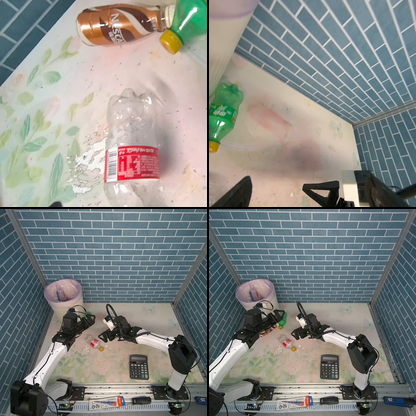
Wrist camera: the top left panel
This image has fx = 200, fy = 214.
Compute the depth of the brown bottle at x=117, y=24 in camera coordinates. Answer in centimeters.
31 cm
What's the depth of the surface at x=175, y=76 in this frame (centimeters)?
27 cm
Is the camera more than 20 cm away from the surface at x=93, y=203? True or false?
true
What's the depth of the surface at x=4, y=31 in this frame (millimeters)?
543 mm
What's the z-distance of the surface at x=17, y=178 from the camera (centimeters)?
39 cm
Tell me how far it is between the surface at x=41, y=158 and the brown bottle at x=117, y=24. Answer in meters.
0.24 m
